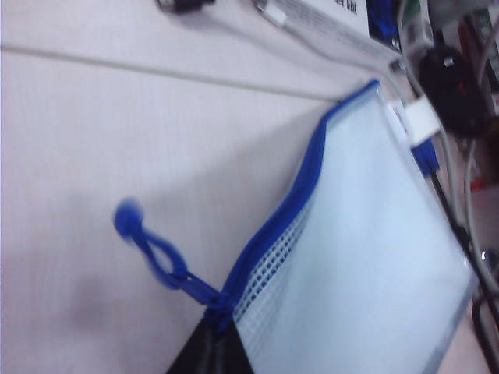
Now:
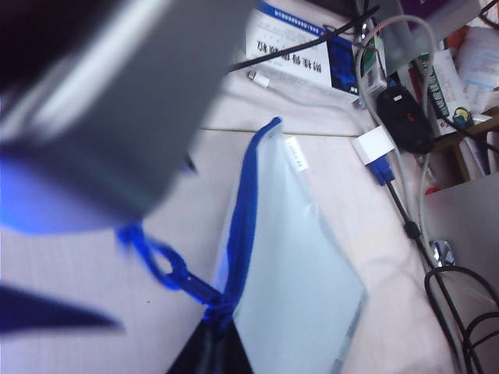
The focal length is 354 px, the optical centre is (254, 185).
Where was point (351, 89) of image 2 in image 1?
[392, 43]
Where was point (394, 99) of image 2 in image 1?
[445, 63]
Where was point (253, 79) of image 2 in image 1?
[262, 10]
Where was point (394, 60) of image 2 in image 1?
[439, 14]
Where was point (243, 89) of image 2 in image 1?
[249, 25]
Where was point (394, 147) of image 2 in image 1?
[440, 127]
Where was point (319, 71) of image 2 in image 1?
[354, 12]
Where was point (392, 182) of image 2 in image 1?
[435, 173]
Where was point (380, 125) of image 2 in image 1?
[422, 96]
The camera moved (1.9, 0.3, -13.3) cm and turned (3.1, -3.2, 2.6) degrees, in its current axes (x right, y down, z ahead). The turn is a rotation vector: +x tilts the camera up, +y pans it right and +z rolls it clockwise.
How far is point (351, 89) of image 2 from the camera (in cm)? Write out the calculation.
Same point in image 1: (392, 43)
Lens distortion: small
Without the rotation = (392, 43) rotated by (-3.1, 3.2, -2.6) degrees = (406, 55)
Parallax in x = 406 - 351 = 55 px
Pixels from centre = 406 - 254 = 152 px
Depth = (focal length * move right - pixels from centre * move ahead) / parallax = (354 * 1.9 - 152 * (-13.3)) / 55 = (672.6 - (-2021.6)) / 55 = 2694.2 / 55 = 49.0 cm
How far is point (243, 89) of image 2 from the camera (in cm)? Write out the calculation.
Same point in image 1: (249, 25)
Lens distortion: small
Without the rotation = (249, 25) rotated by (-3.1, 3.2, -2.6) degrees = (262, 47)
Parallax in y = 47 - 89 = -42 px
Pixels from centre = 47 - 185 = -138 px
Depth = (focal length * move down - pixels from centre * move ahead) / parallax = (354 * 0.3 - (-138) * (-13.3)) / (-42) = (106.2 - 1835.4) / (-42) = -1729.2 / (-42) = 41.2 cm
